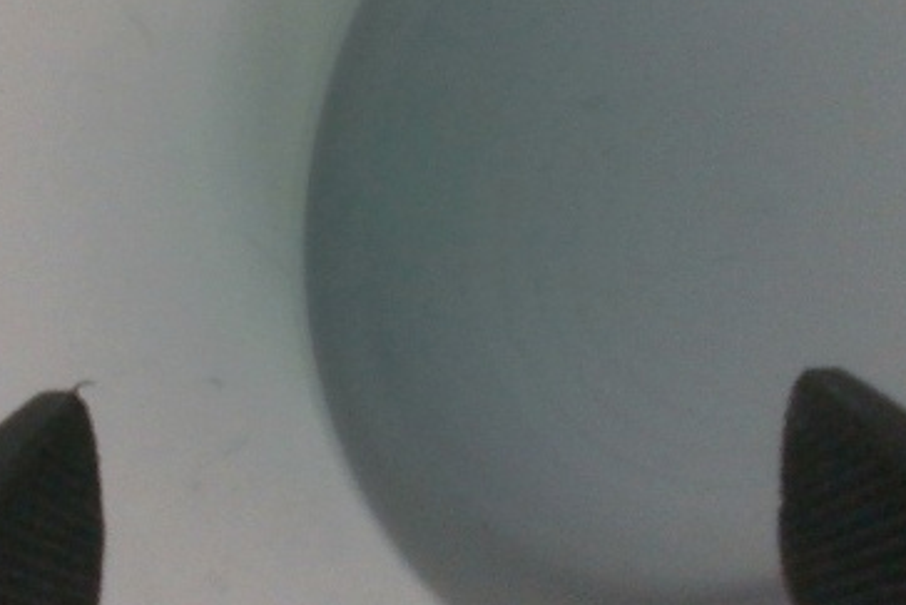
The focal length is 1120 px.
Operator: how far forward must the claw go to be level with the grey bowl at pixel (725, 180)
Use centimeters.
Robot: 10.8 centimeters.
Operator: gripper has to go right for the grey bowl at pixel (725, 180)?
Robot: Yes.
